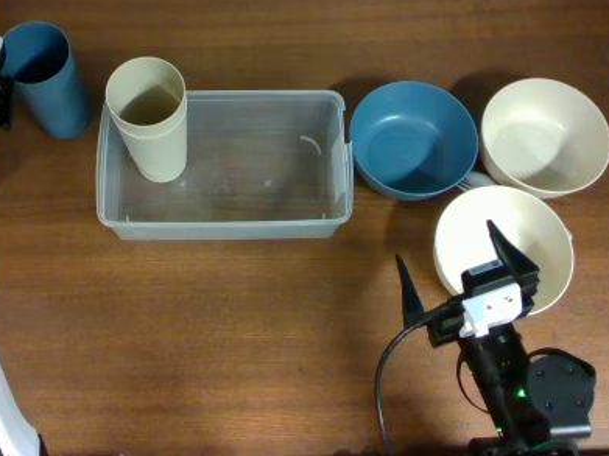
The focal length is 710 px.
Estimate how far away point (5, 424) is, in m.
0.63
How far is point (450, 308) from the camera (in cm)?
70.5
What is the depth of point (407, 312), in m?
0.71
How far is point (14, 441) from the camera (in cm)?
64.8
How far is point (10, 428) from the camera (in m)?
0.64
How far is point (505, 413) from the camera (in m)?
0.67
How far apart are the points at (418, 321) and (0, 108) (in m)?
0.49
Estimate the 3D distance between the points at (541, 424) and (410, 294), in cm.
17.2
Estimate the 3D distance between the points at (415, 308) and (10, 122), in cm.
46.8
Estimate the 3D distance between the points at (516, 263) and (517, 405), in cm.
14.6
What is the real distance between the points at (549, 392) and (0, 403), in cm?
47.2
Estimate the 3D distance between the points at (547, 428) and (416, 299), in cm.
17.2
